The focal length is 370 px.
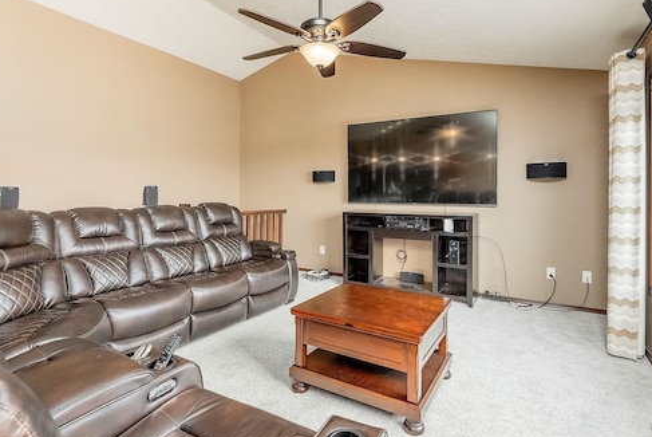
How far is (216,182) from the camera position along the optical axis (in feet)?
19.7

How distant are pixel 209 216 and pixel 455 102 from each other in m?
3.06

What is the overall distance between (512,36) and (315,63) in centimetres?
165

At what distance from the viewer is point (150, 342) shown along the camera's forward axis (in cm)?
274

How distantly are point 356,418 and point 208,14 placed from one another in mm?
4604

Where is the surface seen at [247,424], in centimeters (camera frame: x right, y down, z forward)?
(-25, 65, 125)

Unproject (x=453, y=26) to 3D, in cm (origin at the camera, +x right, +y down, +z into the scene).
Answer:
(103, -156, 286)

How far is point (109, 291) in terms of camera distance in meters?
2.94

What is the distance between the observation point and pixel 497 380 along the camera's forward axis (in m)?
2.41

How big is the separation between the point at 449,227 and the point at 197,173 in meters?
3.81

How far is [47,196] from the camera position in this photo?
416 centimetres

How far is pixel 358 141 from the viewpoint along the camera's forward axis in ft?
16.0

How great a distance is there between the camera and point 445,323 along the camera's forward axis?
2.44 metres

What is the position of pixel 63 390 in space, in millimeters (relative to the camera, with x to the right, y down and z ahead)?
(-806, 525, 1226)

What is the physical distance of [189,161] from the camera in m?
5.62

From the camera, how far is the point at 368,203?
4.88 metres

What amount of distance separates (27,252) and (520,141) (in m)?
4.40

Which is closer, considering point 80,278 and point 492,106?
point 80,278

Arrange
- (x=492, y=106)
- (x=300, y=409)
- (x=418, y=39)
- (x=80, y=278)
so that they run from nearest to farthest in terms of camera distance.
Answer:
(x=300, y=409) → (x=80, y=278) → (x=418, y=39) → (x=492, y=106)

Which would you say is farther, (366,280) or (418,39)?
(366,280)

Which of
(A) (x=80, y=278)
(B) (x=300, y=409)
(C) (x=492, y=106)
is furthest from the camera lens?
(C) (x=492, y=106)

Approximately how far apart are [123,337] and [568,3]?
3579 mm
